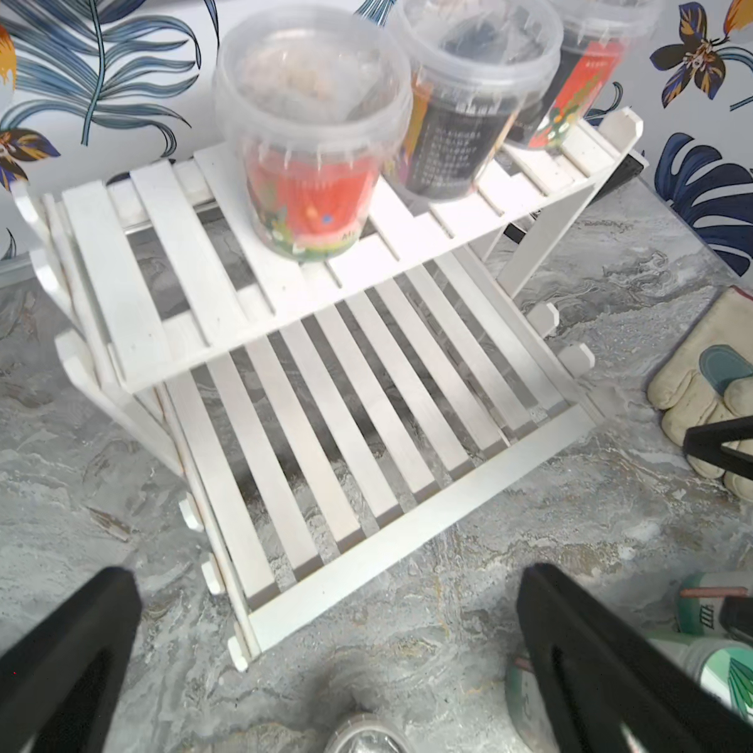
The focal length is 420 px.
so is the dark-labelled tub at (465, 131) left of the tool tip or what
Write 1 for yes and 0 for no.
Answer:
0
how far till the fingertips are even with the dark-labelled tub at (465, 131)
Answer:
Around 5.0 inches.
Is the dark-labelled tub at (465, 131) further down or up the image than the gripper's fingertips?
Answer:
Up.
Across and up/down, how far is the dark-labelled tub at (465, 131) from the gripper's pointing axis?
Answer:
Right 2.2 inches, then up 3.4 inches.
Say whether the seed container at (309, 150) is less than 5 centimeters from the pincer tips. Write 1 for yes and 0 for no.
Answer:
0
